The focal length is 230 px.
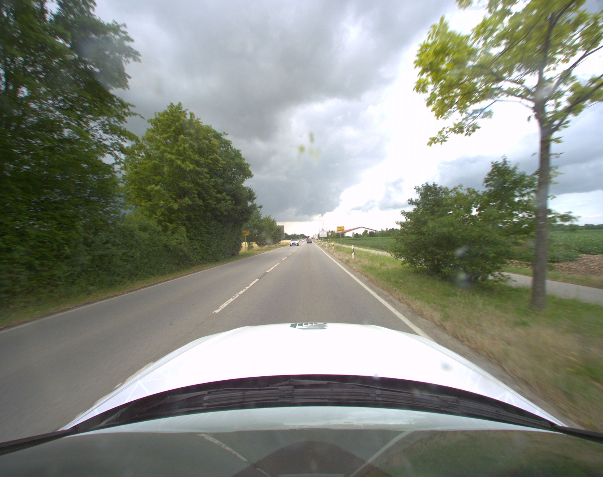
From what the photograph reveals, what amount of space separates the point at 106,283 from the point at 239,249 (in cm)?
1676

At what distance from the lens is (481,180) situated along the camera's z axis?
5.18 meters

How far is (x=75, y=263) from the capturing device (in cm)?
731

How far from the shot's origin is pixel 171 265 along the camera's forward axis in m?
12.2

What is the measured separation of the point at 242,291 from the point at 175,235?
796 centimetres

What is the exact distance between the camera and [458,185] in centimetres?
598

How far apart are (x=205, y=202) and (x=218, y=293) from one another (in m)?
9.76

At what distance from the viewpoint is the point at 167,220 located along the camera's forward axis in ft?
40.5

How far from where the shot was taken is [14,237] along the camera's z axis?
5.92 meters

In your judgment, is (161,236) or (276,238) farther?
(276,238)

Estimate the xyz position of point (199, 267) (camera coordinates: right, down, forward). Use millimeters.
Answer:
(-6742, 1886, 14244)

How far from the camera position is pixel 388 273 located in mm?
8888

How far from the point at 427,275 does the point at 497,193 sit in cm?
371

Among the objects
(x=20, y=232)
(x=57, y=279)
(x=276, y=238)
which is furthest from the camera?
(x=276, y=238)

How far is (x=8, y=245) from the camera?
5564 mm

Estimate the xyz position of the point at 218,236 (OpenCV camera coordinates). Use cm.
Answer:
(-699, -10, 1801)

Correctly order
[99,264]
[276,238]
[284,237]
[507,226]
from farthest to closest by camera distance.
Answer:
[284,237]
[276,238]
[99,264]
[507,226]

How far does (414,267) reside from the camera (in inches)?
356

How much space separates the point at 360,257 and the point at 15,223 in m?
16.0

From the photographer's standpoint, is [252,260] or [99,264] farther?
[252,260]

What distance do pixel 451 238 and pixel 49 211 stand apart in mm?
10701

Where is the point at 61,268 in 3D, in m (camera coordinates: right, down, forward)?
(-7.58, 0.97, 7.00)

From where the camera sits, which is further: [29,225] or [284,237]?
[284,237]
